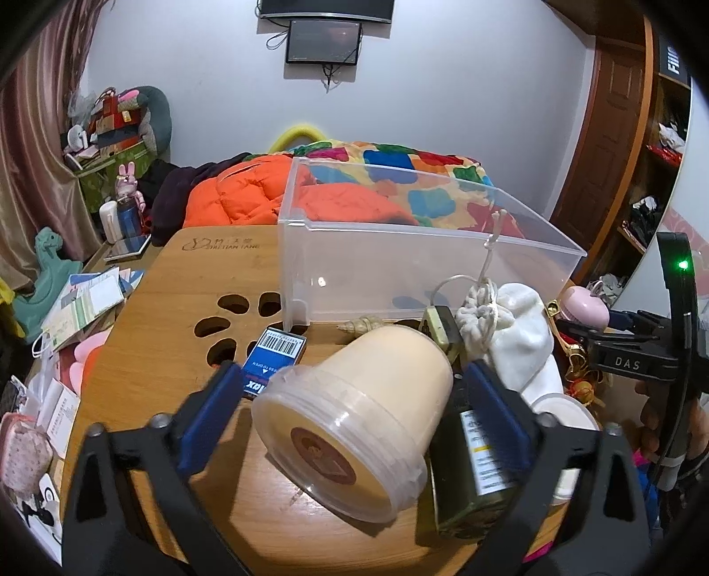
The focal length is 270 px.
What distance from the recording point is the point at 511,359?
0.125 metres

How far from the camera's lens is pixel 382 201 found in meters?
0.289

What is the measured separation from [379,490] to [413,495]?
0.013m

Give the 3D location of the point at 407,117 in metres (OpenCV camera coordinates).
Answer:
(0.327, -1.047, 1.439)

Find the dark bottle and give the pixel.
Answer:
(474,479)

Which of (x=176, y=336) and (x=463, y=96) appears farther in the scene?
(x=463, y=96)

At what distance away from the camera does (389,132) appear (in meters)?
1.502

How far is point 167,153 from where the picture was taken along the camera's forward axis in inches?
51.55

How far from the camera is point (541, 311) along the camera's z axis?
13.7 cm

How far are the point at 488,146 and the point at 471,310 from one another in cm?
197.4

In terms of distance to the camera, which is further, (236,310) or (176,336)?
(236,310)

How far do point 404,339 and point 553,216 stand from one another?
2.588 m

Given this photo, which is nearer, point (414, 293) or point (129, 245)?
point (414, 293)

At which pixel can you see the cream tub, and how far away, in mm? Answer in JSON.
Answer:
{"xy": [355, 421], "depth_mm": 67}

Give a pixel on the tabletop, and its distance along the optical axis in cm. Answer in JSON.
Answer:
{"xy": [169, 310], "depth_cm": 16.9}

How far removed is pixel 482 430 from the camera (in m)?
0.084

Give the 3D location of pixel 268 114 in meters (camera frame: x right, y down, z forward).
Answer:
(-0.510, -1.012, 1.323)

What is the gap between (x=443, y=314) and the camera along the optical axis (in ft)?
0.543

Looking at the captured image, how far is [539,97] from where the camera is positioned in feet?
4.223

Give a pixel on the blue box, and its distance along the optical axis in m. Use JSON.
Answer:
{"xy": [275, 359], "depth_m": 0.143}

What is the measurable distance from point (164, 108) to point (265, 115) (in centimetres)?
65.7
